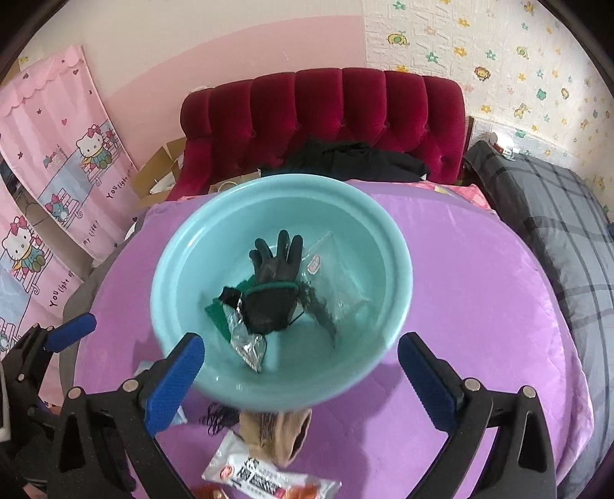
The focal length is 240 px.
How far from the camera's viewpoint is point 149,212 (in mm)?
420

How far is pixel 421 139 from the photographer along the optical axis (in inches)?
30.14

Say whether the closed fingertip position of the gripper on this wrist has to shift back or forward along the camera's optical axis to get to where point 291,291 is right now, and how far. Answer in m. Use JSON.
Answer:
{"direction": "forward", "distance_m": 0.119}

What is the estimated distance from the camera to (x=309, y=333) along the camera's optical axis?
27.1 cm

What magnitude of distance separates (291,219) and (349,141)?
0.558m

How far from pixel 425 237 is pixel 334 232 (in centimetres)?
14.7

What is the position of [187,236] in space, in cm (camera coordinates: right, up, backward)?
(-14.3, 3.7, -26.8)

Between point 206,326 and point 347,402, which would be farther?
point 206,326

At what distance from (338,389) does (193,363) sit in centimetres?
10.4

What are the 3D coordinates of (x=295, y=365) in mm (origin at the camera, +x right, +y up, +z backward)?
(-8, -112, -251)

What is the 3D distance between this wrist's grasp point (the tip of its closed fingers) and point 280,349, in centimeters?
15.1

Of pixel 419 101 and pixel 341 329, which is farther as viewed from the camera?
pixel 419 101

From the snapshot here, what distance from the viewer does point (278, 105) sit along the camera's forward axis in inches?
30.10

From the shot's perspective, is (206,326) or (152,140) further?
(152,140)

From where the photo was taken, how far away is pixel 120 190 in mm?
1014

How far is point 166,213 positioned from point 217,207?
222 mm

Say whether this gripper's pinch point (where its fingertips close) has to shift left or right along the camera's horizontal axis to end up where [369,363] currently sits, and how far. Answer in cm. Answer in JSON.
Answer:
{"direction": "right", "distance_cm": 4.8}

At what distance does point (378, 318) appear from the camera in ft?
0.652

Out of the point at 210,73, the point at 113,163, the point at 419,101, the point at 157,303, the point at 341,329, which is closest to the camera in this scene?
the point at 157,303

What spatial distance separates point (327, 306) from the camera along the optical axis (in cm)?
28.1

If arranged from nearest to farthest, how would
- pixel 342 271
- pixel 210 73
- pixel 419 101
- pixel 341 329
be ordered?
pixel 341 329 → pixel 342 271 → pixel 419 101 → pixel 210 73

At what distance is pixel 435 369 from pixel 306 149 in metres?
0.774

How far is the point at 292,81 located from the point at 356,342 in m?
0.948

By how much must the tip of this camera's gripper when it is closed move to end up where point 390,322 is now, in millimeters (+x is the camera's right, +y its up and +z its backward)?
(69, -8, -47)

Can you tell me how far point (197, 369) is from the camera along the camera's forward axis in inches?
3.83

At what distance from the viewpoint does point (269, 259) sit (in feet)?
0.894

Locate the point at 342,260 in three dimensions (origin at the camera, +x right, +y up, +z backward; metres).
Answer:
(0.052, 0.007, -0.303)
